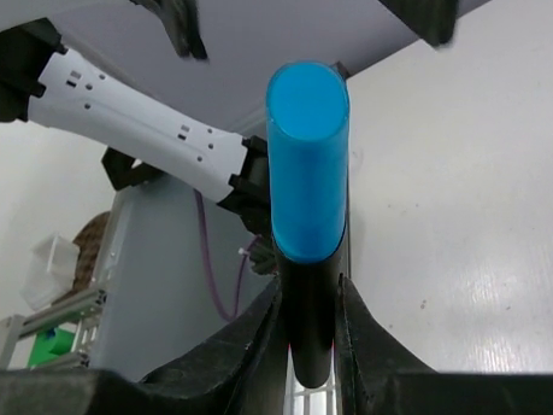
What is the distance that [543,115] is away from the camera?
0.466m

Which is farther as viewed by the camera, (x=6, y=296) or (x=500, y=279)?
(x=6, y=296)

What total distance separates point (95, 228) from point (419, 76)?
105.4 cm

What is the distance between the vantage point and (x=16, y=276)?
214.6cm

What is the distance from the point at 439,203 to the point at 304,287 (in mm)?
426

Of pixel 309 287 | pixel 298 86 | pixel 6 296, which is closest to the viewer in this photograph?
pixel 298 86

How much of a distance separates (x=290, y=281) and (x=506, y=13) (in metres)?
0.598

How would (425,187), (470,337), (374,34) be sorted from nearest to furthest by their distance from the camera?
(470,337) → (425,187) → (374,34)

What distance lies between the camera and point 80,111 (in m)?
0.447

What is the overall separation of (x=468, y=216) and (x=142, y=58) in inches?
22.28

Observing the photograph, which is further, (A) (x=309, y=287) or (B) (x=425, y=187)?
(B) (x=425, y=187)

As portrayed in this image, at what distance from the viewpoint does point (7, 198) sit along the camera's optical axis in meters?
2.311

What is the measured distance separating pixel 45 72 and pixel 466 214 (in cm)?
41.6

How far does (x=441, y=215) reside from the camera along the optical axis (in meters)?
0.492

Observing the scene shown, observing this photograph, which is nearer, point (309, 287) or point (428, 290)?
point (309, 287)

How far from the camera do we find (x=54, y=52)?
17.47 inches

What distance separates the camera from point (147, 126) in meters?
0.467

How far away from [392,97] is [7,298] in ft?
6.533

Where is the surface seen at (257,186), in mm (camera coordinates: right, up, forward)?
(-19, 22, 500)

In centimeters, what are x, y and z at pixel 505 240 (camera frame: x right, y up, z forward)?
(21.8, -3.1, 42.9)

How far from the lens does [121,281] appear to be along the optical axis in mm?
886

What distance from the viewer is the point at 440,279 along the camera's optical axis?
457 mm

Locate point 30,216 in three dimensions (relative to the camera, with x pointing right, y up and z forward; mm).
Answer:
(-1141, -45, 2331)
